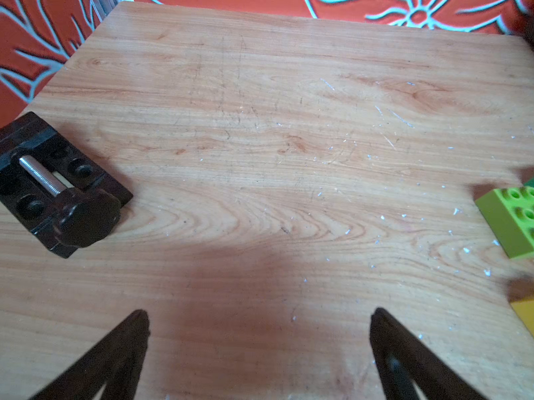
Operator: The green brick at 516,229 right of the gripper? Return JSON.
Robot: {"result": true}
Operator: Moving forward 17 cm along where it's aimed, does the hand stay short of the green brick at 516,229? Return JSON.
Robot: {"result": false}
